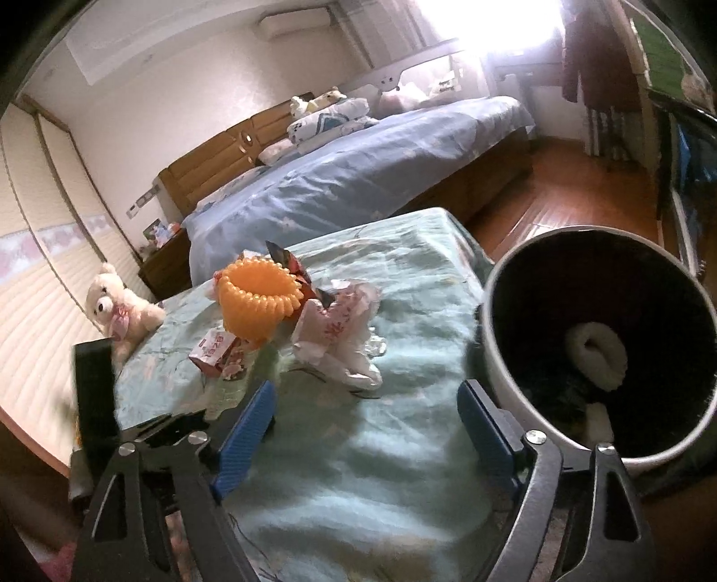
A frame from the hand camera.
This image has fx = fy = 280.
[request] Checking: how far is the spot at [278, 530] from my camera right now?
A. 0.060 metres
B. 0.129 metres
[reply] B. 0.129 metres
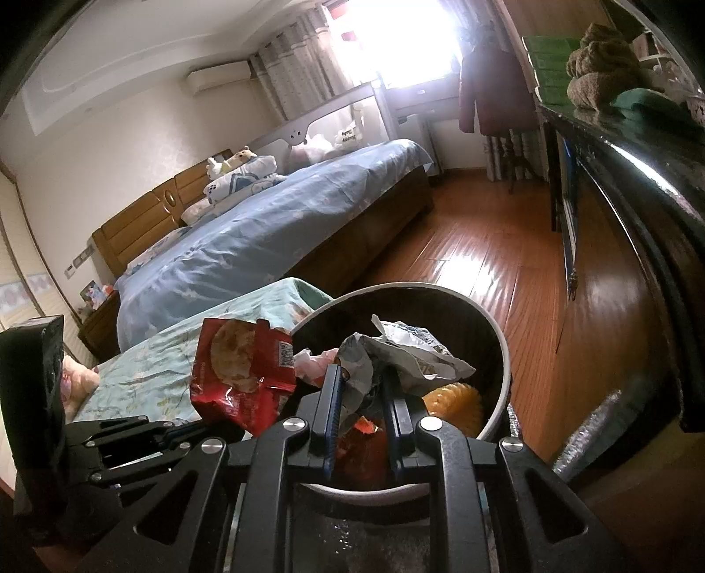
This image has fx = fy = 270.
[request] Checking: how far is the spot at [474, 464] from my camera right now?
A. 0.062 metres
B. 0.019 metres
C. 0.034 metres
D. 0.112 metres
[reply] A. 0.062 metres
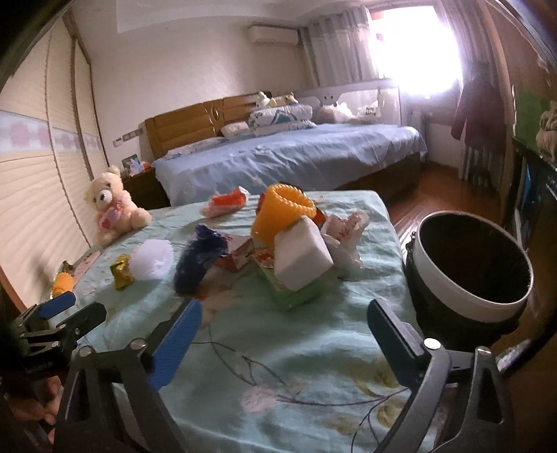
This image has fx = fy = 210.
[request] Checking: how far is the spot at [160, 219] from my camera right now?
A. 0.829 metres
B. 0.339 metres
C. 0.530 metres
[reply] C. 0.530 metres
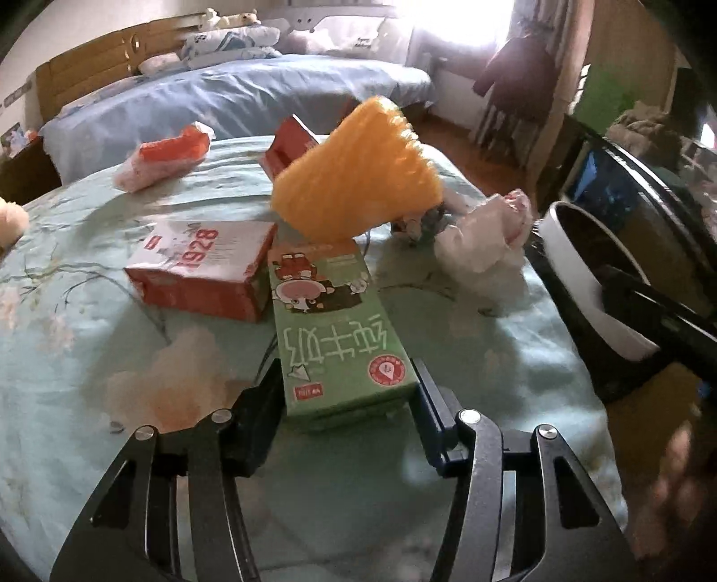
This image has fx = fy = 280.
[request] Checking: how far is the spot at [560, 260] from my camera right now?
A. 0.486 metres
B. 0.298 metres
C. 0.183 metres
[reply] C. 0.183 metres
